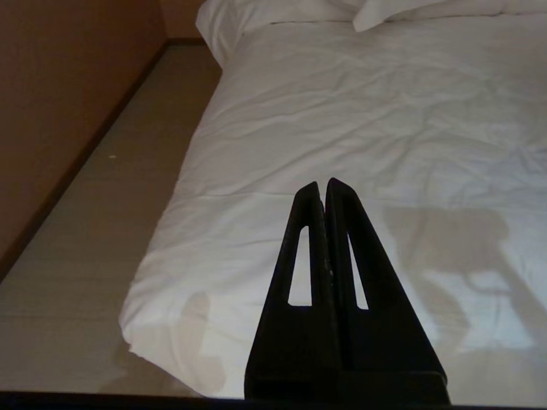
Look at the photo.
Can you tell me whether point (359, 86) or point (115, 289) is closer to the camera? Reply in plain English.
Depth-wise, of point (359, 86) and point (115, 289), the nearer is point (359, 86).
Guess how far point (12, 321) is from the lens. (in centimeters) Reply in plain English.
Point (12, 321) appears at a camera distance of 109.2 centimeters.
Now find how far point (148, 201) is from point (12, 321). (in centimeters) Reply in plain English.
The segment joining point (12, 321) and point (148, 201) has a length of 53.4 centimeters.
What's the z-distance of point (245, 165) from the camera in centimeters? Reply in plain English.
The distance from the camera to point (245, 165) is 54.3 centimeters.
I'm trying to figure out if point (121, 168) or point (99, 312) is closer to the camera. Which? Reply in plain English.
Measured from the camera, the closer of point (121, 168) and point (99, 312) is point (99, 312).
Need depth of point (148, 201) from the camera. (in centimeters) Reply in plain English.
Measured from the camera, point (148, 201) is 137.1 centimeters away.
